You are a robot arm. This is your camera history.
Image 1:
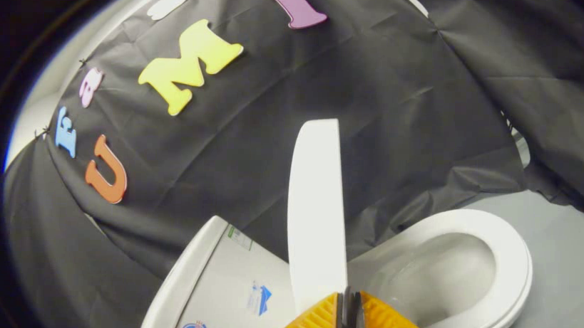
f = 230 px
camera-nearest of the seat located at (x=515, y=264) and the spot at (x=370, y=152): The seat located at (x=515, y=264)
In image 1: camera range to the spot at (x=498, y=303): 0.158 metres
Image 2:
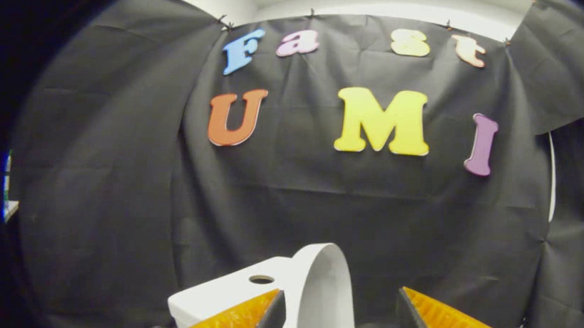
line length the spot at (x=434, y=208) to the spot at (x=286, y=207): 0.663 metres
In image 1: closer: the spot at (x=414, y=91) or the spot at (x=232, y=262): The spot at (x=232, y=262)
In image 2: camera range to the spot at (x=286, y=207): 1.023 metres
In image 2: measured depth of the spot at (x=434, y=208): 0.838 metres
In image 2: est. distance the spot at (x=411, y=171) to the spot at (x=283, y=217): 0.609 metres
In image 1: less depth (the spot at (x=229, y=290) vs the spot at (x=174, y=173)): The spot at (x=229, y=290)
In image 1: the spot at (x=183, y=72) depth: 0.796 metres
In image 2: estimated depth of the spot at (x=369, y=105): 0.955 metres
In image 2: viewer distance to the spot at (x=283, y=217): 1.020 metres
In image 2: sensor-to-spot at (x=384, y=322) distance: 0.804 metres
